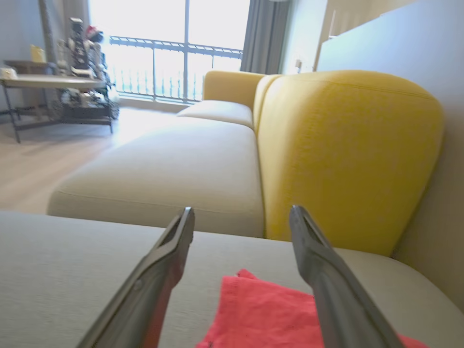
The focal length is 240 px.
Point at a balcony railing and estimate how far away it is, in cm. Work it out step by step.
Pixel: (159, 68)
Edges: (168, 98), (174, 42)
Apparent span = √((174 - 168)² + (98 - 42)²) = 56 px
Physical span ≈ 81.5 cm
Depth = focal length × physical span / apparent span = 240 × 81.5 / 56 = 349.3 cm
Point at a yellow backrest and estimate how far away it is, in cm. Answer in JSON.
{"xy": [352, 121], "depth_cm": 46.7}
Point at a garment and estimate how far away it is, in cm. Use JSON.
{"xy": [267, 313], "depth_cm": 22.5}
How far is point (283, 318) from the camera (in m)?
0.222
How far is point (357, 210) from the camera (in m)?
0.532
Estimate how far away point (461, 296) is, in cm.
42.5
